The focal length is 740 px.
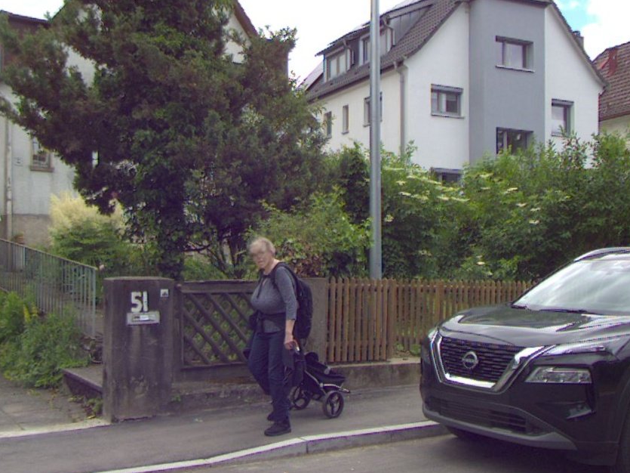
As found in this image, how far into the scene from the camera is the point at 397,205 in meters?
11.1

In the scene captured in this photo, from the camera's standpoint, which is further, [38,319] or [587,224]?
[587,224]

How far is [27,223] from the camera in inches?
660

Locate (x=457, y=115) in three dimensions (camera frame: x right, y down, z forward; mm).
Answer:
(4899, -4065, 27101)

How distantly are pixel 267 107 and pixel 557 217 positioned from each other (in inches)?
165

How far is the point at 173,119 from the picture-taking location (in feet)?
30.9

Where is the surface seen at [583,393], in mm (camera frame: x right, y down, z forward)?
(1799, 1029, 5290)

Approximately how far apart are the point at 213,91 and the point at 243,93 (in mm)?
584

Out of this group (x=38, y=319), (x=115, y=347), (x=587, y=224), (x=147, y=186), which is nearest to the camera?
(x=115, y=347)

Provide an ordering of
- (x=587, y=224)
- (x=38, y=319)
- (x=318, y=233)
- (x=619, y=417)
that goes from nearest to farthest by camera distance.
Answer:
(x=619, y=417) → (x=318, y=233) → (x=38, y=319) → (x=587, y=224)

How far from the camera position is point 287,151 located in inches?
431

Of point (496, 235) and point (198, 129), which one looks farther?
point (496, 235)

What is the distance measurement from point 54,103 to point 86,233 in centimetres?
475

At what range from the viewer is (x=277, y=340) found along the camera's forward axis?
6331 millimetres

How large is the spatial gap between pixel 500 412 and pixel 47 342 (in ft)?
18.5

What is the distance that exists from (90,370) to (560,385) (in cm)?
465

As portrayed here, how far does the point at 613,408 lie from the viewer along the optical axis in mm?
5340

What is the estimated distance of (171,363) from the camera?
6938mm

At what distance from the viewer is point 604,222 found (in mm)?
11142

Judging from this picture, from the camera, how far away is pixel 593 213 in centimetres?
1053

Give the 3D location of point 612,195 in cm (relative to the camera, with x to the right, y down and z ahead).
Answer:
(407, -54, 1097)

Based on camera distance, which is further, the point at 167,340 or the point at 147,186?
the point at 147,186

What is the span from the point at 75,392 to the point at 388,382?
3469mm
